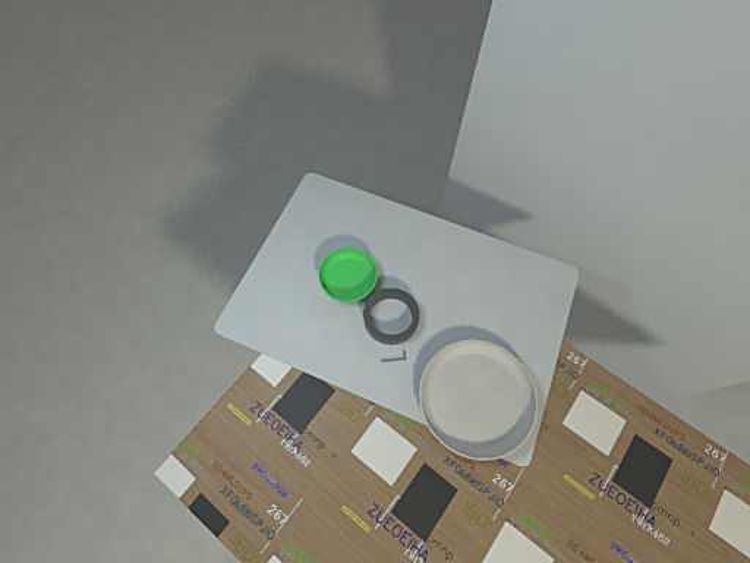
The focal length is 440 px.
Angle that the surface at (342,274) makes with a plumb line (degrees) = 90°
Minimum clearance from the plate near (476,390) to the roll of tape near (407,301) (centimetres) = 5.3 cm
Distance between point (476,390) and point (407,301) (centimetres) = 19.0 cm
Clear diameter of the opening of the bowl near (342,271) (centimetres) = 10.2 cm
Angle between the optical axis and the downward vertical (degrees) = 24°
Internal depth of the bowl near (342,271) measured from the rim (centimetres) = 2.2 cm
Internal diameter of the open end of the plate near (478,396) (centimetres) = 18.6 cm
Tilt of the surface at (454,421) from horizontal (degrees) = 0°
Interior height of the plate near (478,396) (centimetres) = 2.1 cm
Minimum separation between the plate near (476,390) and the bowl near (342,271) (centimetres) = 15.7 cm
